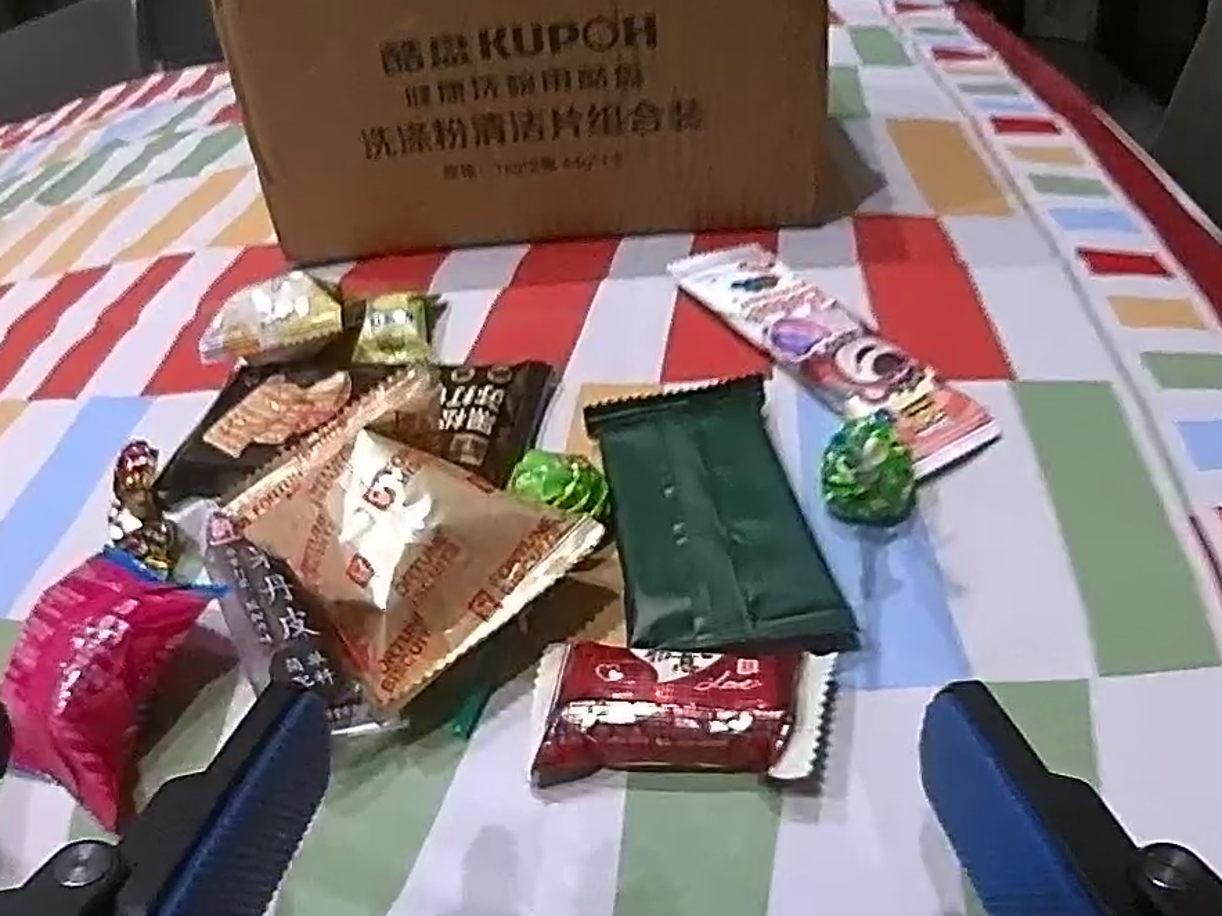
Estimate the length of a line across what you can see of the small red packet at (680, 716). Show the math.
Real size ≈ 5.9 cm
Edges: (538, 712), (825, 722)
Apparent size = √((825 - 538)² + (722 - 712)²) = 287 px
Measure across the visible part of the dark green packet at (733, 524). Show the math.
Real size ≈ 4.6 cm
Edges: (619, 547), (800, 511)
Apparent size = √((800 - 619)² + (547 - 511)²) = 185 px
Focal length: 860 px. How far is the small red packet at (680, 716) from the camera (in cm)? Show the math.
Distance from the camera = focal length × real size / apparent size = 860 × 5.9 / 287 = 17.7 cm
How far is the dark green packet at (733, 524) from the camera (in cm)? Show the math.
Distance from the camera = focal length × real size / apparent size = 860 × 4.6 / 185 = 21.4 cm
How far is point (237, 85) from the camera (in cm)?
29.4
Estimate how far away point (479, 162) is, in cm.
31.8
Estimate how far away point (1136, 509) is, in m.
0.21
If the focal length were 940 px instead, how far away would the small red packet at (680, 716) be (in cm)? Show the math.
Distance from the camera = focal length × real size / apparent size = 940 × 5.9 / 287 = 19.3 cm
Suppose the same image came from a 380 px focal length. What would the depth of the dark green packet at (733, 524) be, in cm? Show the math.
Distance from the camera = focal length × real size / apparent size = 380 × 4.6 / 185 = 9.4 cm
